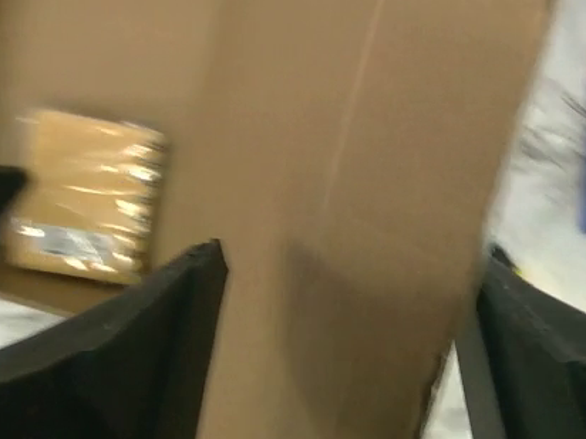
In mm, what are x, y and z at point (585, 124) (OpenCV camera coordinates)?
(185, -60, 331)

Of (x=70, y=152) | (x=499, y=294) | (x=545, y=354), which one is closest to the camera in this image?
(x=545, y=354)

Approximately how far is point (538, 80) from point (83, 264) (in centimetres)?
32.8

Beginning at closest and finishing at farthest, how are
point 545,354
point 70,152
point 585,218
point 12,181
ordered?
point 545,354 < point 585,218 < point 12,181 < point 70,152

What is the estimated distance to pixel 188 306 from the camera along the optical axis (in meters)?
0.123

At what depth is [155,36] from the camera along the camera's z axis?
38.4 cm

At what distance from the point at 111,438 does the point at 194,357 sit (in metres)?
0.039

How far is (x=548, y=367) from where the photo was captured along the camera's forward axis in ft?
0.232

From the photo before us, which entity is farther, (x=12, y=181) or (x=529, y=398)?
(x=12, y=181)

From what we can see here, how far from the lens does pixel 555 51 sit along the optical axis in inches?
12.97

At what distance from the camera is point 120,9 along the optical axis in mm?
387

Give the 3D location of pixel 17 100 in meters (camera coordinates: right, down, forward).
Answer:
(-0.194, -0.085, 0.412)

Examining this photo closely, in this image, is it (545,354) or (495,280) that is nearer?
(545,354)

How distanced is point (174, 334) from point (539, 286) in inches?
11.79

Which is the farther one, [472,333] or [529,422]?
[472,333]

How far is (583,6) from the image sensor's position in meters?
0.322

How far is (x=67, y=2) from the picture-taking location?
39.5cm

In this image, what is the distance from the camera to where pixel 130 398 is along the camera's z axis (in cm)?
9.4

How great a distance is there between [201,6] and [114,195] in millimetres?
143

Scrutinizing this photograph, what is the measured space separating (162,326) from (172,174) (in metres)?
0.293

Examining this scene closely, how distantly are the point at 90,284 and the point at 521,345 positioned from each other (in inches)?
14.14

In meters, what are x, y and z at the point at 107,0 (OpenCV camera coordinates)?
(-0.127, -0.151, 0.388)

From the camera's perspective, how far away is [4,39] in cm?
40.8
